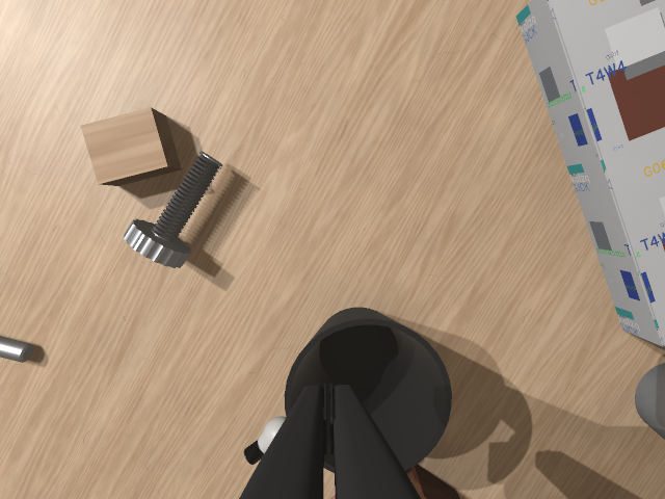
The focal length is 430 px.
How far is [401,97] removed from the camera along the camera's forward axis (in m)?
0.277

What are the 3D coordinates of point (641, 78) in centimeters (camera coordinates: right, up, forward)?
(17.2, 9.5, 24.1)

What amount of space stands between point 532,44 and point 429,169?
3.80 inches

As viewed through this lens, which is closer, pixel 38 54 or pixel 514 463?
pixel 38 54

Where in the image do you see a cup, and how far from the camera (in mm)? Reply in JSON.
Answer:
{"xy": [379, 378], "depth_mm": 291}

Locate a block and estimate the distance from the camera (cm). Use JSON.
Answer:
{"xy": [131, 147], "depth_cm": 25.5}

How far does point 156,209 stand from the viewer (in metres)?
0.283

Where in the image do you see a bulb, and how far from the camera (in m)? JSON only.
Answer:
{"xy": [264, 441], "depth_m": 0.280}

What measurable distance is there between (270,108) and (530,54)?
0.167m

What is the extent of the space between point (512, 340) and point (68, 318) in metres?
0.298

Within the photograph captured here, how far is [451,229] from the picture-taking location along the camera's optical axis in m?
0.285

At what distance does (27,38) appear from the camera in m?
0.272

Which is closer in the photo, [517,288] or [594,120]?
[594,120]

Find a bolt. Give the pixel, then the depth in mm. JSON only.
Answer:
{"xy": [174, 217], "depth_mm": 258}

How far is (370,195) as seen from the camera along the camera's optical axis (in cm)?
28.3

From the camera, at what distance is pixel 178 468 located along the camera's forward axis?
0.986ft

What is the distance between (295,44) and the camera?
0.896 feet

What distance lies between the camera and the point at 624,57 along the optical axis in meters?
0.240

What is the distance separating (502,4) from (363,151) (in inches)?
4.91

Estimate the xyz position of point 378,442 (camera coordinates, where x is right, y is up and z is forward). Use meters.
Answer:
(0.011, -0.047, 0.105)

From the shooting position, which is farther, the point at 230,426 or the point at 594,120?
the point at 230,426
